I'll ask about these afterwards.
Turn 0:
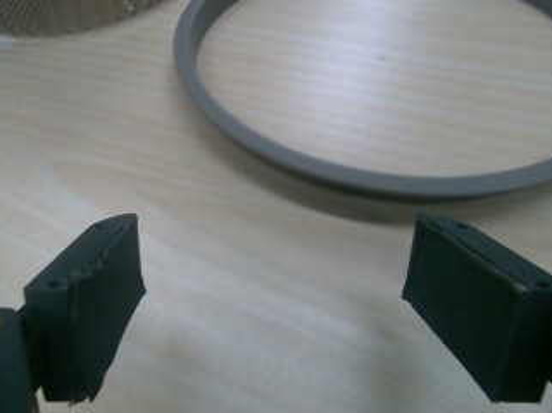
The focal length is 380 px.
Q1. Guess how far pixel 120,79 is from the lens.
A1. Around 18.7 cm

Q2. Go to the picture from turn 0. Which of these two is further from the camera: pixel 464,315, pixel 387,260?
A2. Pixel 387,260

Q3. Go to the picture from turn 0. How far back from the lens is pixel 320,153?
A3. Around 16.0 cm

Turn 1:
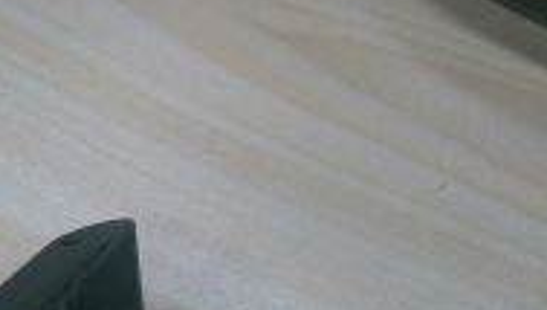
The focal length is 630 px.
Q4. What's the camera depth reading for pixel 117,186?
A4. Around 12.1 cm

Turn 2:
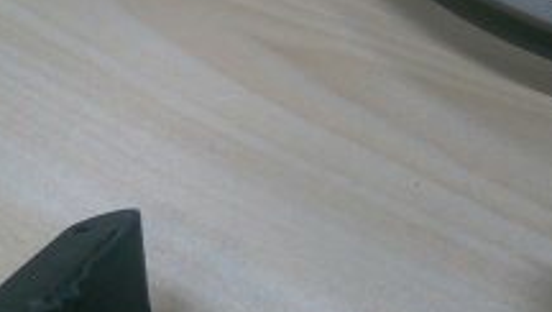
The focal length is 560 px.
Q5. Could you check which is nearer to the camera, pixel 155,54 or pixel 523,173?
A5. Pixel 523,173

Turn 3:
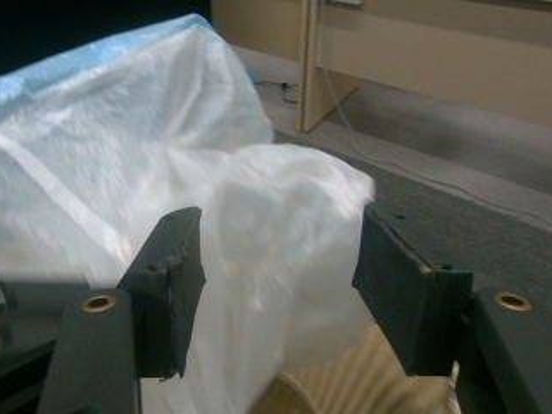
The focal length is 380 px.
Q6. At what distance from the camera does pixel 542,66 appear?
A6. Around 117.5 cm

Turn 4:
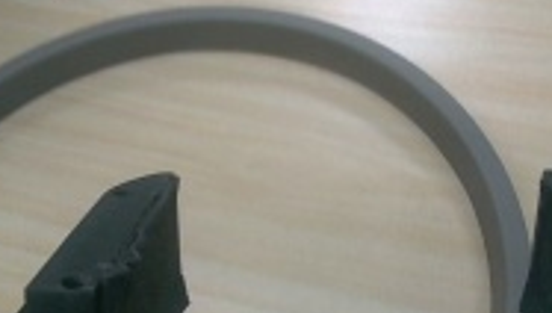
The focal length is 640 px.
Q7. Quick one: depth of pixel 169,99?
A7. Around 24.4 cm

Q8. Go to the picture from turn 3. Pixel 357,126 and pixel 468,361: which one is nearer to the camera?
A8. Pixel 468,361

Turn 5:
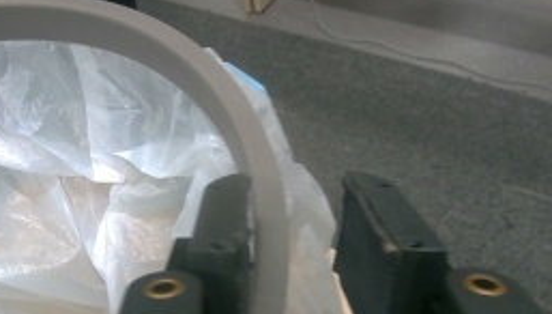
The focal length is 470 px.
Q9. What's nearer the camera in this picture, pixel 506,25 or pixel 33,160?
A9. Pixel 33,160

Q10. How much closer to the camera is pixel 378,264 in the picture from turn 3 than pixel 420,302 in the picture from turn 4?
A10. 9.3 cm

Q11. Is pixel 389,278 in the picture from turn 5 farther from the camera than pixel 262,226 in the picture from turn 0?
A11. No

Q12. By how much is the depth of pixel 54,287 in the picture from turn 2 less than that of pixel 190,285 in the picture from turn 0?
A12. 6.0 cm

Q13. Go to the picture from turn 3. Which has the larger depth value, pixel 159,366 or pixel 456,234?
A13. Pixel 456,234

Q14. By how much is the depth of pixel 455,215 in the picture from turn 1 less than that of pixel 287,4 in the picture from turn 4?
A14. 16.1 cm

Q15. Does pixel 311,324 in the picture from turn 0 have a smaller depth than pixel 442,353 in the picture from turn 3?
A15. No

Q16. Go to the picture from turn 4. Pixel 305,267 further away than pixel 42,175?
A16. No

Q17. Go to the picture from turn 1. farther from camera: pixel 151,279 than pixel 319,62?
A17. No

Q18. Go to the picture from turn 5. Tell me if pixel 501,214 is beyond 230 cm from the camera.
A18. No

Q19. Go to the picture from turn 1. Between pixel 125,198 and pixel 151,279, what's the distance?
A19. Around 1.8 cm

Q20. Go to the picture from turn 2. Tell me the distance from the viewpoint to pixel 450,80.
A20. Around 13.1 cm

